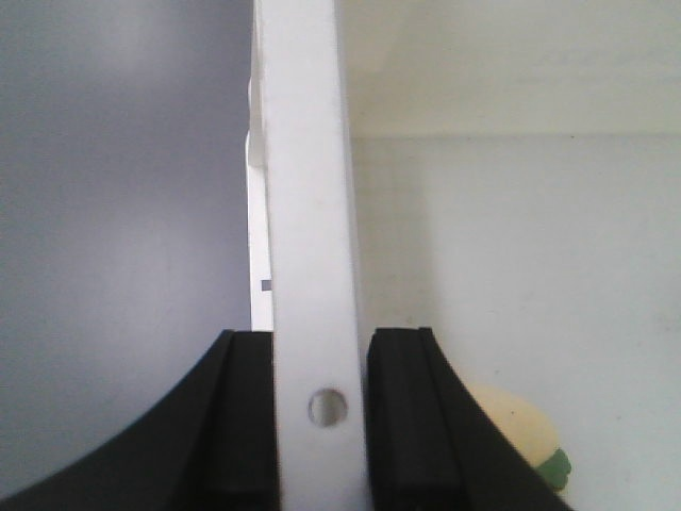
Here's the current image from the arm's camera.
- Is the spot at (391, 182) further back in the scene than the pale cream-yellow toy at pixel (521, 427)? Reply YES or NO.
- YES
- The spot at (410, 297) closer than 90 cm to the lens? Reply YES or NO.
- YES
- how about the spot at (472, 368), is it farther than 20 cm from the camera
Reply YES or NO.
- YES
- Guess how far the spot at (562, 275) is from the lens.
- About 46.9 cm from the camera.
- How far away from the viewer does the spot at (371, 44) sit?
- It's roughly 25.0 cm from the lens.
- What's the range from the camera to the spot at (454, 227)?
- The camera is 48.3 cm from the spot at (454, 227).
